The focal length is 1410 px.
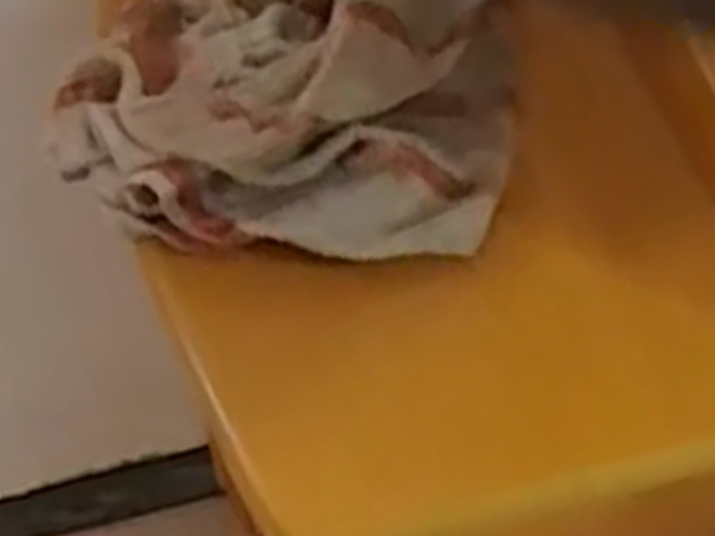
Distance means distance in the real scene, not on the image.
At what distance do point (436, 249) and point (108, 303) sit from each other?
542 mm

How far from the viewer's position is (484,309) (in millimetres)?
609

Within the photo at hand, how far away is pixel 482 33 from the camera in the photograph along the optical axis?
643 mm

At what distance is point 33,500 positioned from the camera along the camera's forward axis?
131.0cm

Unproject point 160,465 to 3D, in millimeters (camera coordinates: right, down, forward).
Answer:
(-187, 188, 1326)

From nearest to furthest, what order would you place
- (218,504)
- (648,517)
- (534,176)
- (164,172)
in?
(164,172)
(534,176)
(648,517)
(218,504)

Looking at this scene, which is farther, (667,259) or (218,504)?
(218,504)

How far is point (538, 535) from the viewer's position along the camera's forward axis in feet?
2.469

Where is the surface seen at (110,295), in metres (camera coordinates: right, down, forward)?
(-0.191, 0.022, 1.080)

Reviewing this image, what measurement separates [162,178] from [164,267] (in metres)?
0.053

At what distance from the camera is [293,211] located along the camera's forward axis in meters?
0.590

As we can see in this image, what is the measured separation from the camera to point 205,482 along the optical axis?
53.97 inches

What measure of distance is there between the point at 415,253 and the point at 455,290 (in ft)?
0.083

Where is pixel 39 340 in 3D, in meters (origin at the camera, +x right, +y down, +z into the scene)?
(-0.254, 0.058, 1.108)

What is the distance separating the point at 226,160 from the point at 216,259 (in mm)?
50

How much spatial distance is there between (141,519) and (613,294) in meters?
0.882

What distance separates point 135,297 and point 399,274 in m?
0.522

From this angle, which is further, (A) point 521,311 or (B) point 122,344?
(B) point 122,344

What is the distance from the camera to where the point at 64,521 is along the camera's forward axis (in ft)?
4.422

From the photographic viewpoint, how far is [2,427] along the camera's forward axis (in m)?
1.192

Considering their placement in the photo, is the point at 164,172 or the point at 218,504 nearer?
the point at 164,172

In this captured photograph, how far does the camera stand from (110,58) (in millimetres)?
622

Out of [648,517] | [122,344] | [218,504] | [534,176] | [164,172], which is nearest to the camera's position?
[164,172]
